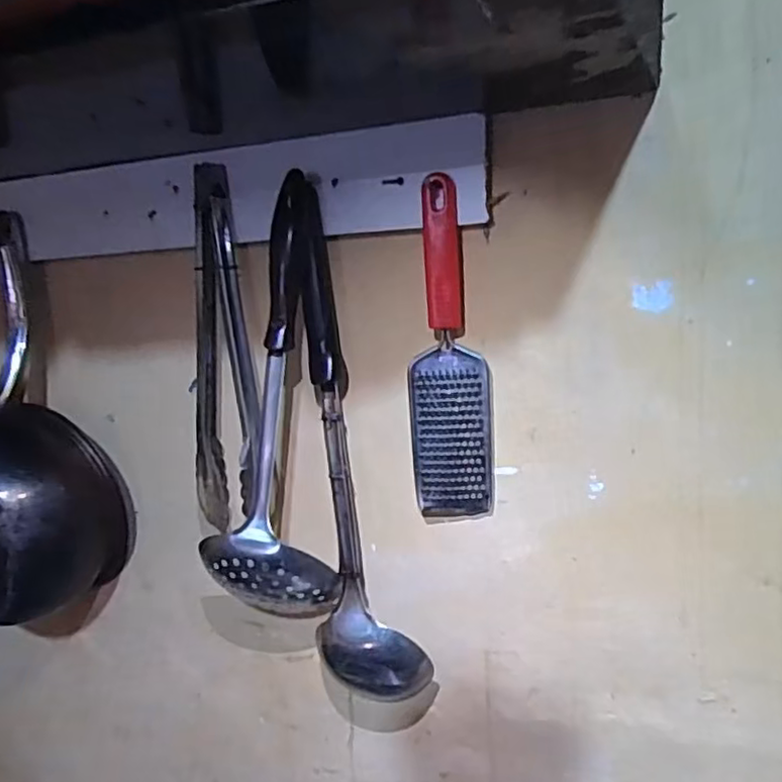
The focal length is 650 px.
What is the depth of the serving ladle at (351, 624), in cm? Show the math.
Edge pixels: (309, 190), (427, 684)
Real size ≈ 37.1 cm
Size in pixels = sqrt((427 - 309)^2 + (684 - 190)^2) = 508 px
Distance from the camera = focal length * real size / size in pixels = 650 * 37.1 / 508 = 47.5 cm
